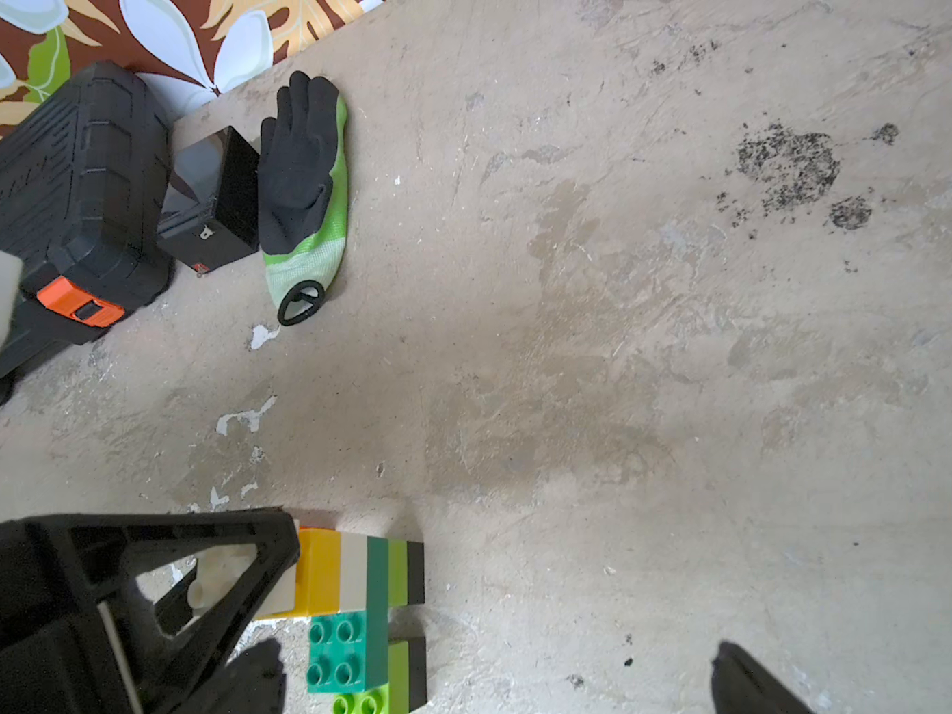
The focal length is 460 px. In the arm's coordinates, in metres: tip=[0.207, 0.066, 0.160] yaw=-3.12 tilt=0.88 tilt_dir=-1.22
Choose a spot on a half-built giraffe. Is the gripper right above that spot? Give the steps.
Half-built giraffe: at (379, 589)
Spot straight below the gripper: (601, 626)
Gap right in the picture ≈ -0.100 m
Gap up in the picture ≈ 0.015 m
Picture right, in the arm's axes = (cos(yaw), sin(yaw)) = (cos(-3.12), sin(-3.12)) = (-1.000, -0.022)
Picture up, in the arm's axes = (-sin(yaw), cos(yaw)) = (0.022, -1.000)
Move = gap right × picture right + gap up × picture up = -0.100 × (-1.000, -0.022) + 0.015 × (0.022, -1.000) = (0.100, -0.013) m
Target = tip + move = (0.207, 0.066) + (0.100, -0.013) = (0.307, 0.053) m
Length of the move = √(0.100² + (-0.013)²) = 0.101 m
Lined up (within 0.02 m)? 0.101 ≥ 0.02, so no
